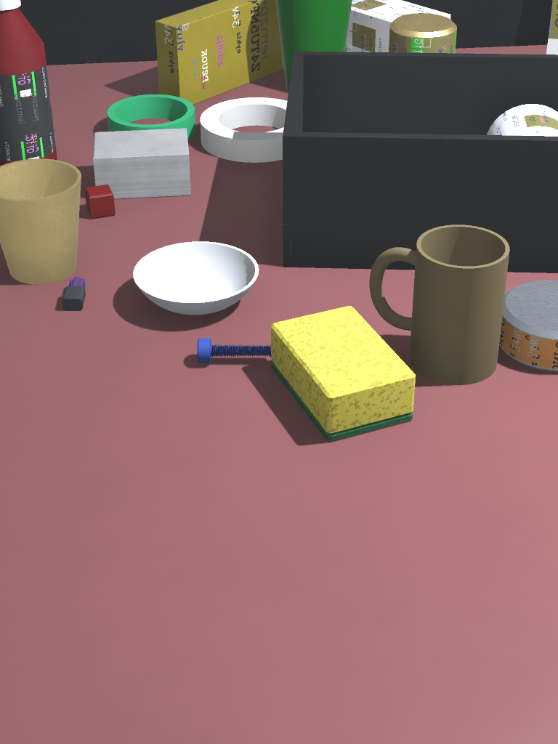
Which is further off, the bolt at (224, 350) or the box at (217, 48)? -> box
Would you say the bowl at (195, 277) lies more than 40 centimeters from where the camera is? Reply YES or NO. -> YES
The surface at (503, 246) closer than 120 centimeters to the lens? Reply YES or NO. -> YES
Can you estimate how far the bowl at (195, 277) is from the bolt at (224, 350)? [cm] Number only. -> 12.7
